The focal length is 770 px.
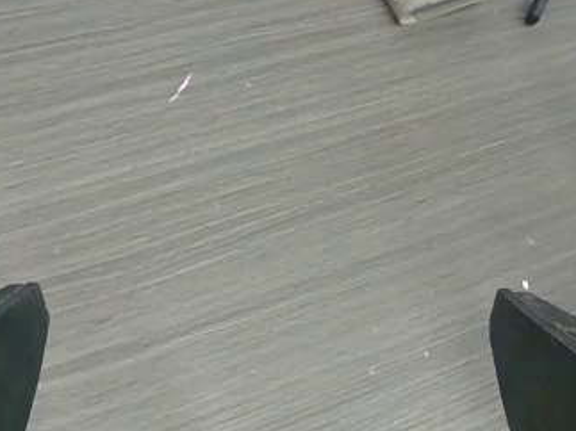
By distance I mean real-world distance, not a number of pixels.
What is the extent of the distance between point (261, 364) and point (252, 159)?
0.123 meters

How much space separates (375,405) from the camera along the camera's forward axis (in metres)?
0.419

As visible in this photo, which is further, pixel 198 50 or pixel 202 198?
pixel 198 50

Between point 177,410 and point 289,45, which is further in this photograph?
point 289,45

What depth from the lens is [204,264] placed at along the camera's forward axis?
1.412ft

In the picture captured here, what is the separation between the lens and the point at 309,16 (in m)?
0.512

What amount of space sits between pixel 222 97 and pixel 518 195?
19.7cm

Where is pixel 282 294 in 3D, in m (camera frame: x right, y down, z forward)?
(-0.003, 0.044, 0.433)

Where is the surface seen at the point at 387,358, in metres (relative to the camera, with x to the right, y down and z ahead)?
(0.056, 0.080, 0.431)

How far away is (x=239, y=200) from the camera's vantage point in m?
0.450

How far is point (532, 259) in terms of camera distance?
1.557ft

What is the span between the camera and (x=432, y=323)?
44.4cm

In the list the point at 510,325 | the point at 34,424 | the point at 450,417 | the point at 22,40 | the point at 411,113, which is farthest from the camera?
the point at 411,113

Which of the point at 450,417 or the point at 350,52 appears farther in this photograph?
the point at 350,52

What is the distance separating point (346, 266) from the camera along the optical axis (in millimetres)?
448

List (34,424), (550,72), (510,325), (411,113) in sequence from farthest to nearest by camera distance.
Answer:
(550,72), (411,113), (34,424), (510,325)

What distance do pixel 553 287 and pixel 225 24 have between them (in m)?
0.264

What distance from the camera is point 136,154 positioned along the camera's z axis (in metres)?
0.448

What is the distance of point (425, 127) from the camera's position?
49.7cm

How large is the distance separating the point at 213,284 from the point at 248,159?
8.2 cm

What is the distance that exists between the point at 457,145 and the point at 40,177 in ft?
0.845

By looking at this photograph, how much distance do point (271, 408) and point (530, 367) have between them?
29.3cm

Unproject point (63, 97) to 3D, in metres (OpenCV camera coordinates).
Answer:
(-0.133, -0.070, 0.453)
